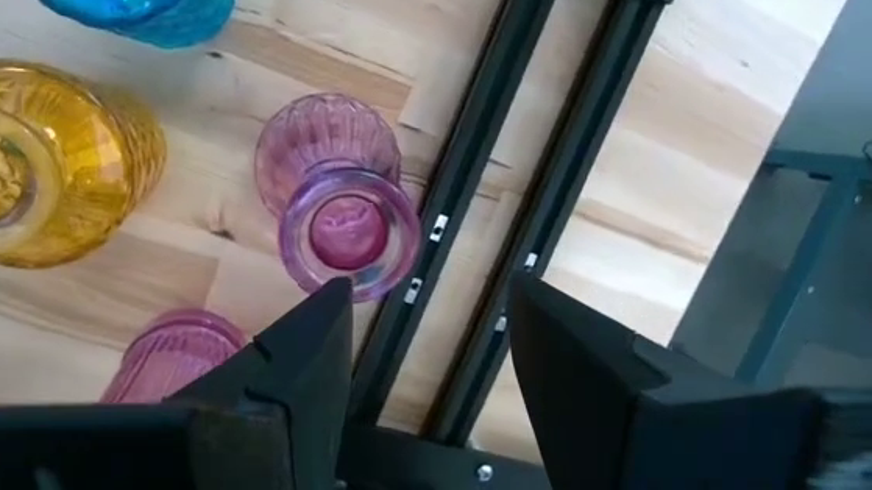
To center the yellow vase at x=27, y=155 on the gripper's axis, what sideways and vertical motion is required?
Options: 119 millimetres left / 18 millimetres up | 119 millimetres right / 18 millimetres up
119 millimetres left / 18 millimetres up
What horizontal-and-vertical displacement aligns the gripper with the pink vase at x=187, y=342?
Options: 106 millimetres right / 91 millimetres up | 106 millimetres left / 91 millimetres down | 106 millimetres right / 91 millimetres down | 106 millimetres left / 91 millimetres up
106 millimetres left / 91 millimetres down
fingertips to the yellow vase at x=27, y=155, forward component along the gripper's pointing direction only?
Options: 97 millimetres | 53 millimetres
53 millimetres
